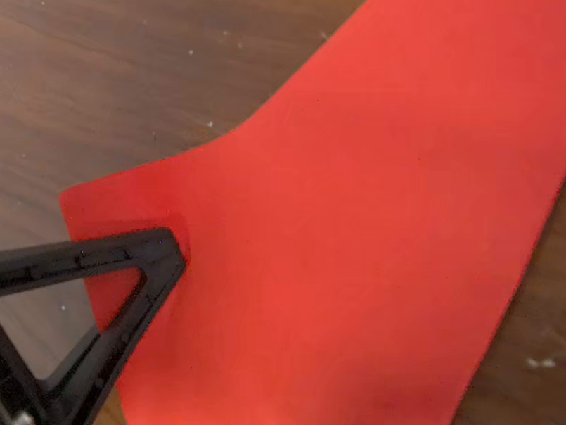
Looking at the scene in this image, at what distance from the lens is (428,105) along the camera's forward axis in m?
0.14

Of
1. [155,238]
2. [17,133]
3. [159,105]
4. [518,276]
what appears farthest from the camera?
[17,133]

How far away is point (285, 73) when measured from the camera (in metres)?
0.16

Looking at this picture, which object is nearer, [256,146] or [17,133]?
[256,146]

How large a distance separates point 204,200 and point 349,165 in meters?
0.05

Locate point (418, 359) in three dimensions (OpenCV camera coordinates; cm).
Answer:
(3.1, 3.4, 12.3)

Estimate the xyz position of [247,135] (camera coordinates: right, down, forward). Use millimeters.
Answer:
(-13, -23, 160)

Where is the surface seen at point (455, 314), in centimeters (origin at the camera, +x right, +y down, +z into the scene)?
(3.8, 2.3, 12.2)

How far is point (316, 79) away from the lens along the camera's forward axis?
153 mm

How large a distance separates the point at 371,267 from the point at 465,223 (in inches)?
0.88

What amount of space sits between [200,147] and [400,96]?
2.50 inches

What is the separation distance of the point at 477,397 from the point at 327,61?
0.305ft

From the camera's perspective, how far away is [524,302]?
0.387 feet

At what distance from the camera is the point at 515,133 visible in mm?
127

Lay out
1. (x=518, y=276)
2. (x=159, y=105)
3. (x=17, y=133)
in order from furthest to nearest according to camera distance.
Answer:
(x=17, y=133), (x=159, y=105), (x=518, y=276)

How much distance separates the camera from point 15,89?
0.24 metres

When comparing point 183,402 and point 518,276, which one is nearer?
point 518,276

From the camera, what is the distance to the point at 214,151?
164mm

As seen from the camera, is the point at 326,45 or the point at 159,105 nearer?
the point at 326,45

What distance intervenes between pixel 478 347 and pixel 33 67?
0.23 m

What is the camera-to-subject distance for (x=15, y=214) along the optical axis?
0.703 ft

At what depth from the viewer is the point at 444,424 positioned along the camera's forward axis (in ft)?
0.38

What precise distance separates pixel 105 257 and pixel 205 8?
9.7cm
